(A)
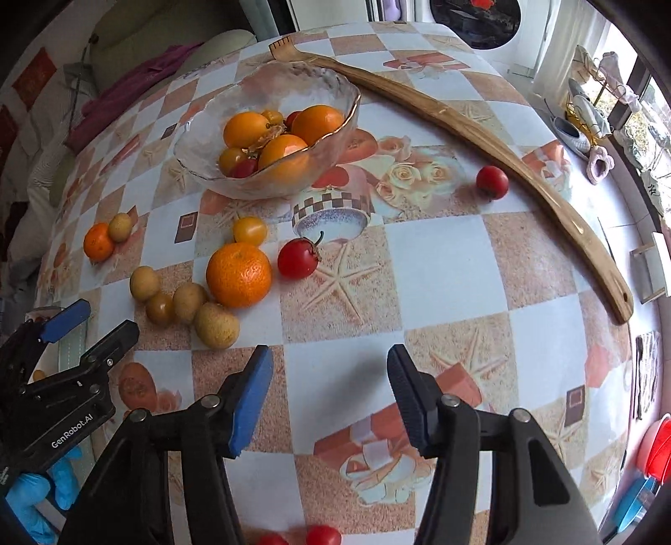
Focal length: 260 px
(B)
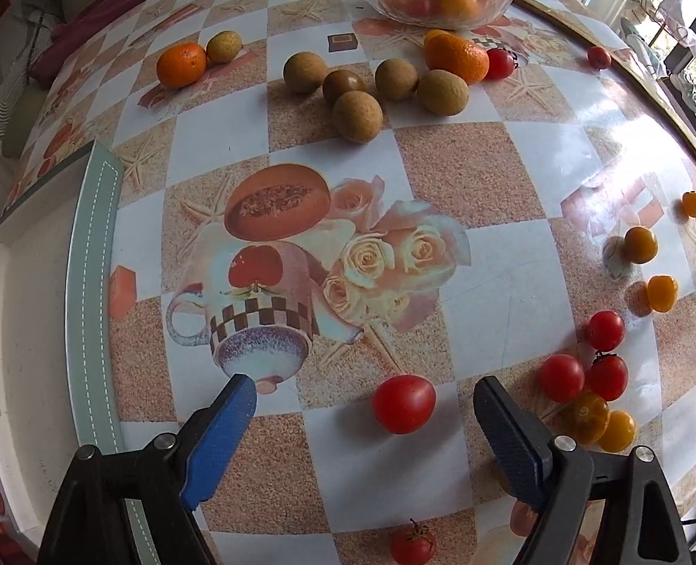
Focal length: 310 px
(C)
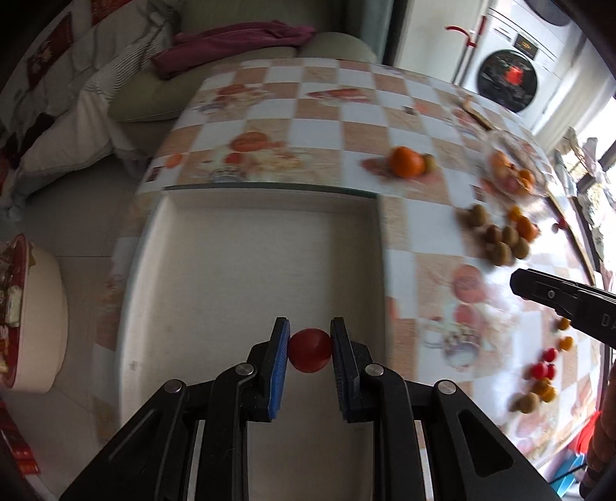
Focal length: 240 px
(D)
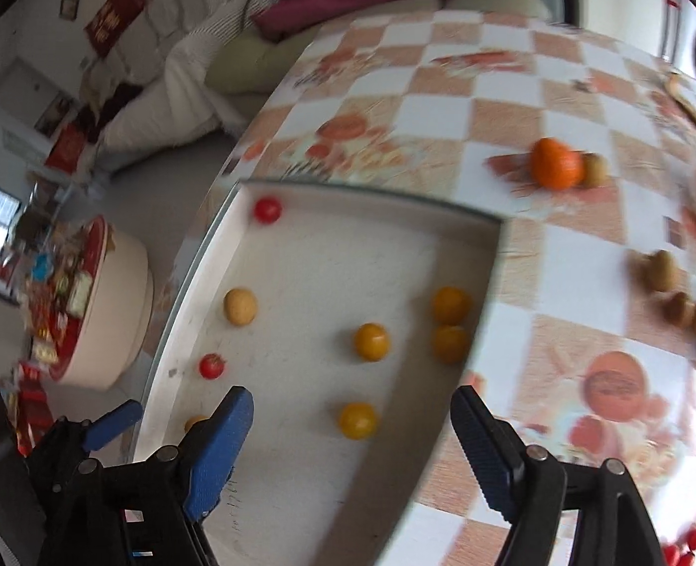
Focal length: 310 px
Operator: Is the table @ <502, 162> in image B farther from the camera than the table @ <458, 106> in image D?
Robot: no
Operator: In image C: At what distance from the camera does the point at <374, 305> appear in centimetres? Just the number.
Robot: 19.0
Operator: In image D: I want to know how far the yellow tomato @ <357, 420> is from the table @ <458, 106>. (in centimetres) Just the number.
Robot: 26.2
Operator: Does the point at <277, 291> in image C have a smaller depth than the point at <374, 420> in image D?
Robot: no
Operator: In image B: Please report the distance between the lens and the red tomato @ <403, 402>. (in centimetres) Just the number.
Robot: 10.1
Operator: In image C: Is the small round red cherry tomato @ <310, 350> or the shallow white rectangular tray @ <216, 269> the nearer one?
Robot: small round red cherry tomato
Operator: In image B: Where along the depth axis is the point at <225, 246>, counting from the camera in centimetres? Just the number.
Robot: 13.9
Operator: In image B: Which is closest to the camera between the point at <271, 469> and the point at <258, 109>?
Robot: point at <271, 469>
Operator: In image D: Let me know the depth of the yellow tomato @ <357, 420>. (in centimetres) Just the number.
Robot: 14.7
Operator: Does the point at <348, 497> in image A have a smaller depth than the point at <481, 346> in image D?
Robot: yes
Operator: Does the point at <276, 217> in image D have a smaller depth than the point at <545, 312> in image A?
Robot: no
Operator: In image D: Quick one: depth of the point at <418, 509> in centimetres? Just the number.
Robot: 13.6
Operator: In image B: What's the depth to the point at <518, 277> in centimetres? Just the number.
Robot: 12.4
